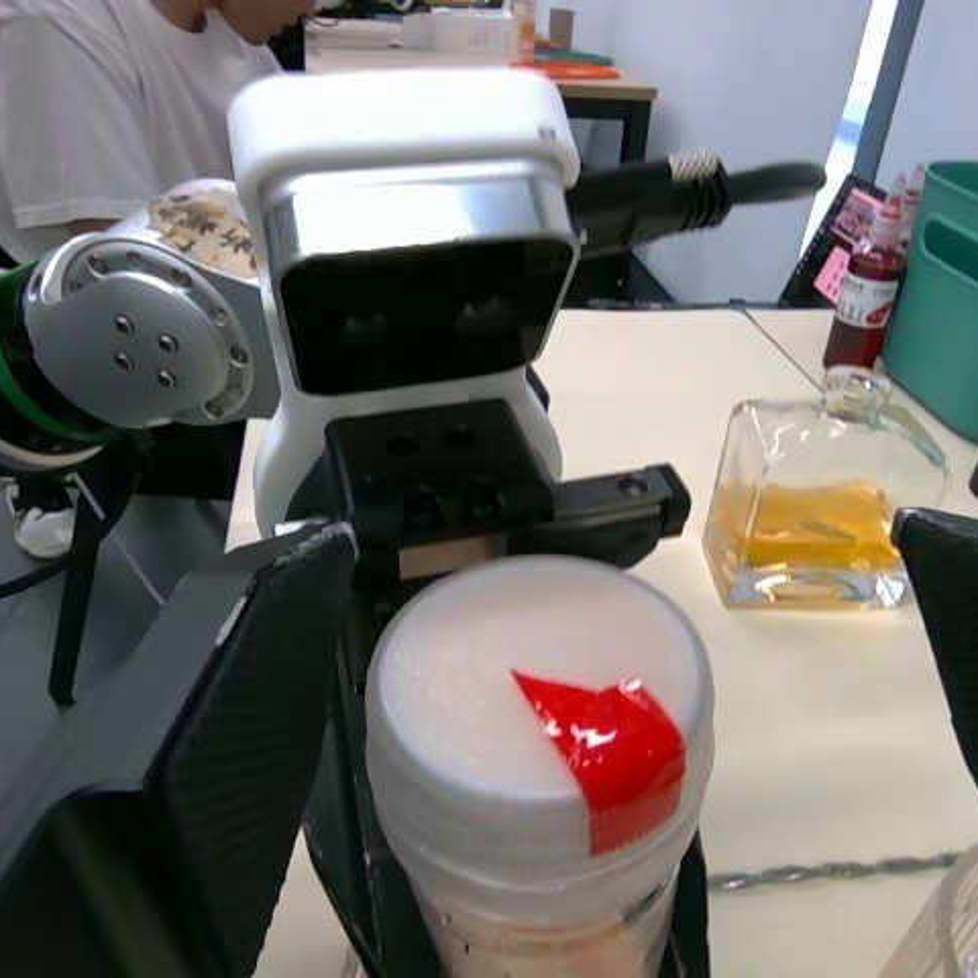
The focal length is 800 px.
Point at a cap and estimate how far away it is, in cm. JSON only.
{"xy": [536, 703], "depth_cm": 8.6}
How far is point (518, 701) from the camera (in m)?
0.087
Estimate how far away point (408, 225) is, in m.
0.100
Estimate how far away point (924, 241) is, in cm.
54.5
